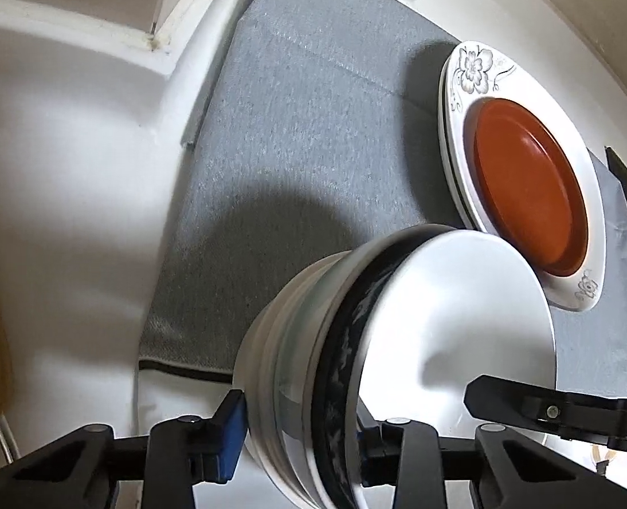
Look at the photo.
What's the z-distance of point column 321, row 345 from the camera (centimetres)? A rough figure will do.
11 centimetres.
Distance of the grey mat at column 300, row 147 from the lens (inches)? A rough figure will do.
10 inches.
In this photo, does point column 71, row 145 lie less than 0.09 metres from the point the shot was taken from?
No.
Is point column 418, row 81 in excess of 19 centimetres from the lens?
Yes.
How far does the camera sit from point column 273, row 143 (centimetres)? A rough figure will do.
23 centimetres.
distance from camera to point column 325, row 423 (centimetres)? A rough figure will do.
11 centimetres.
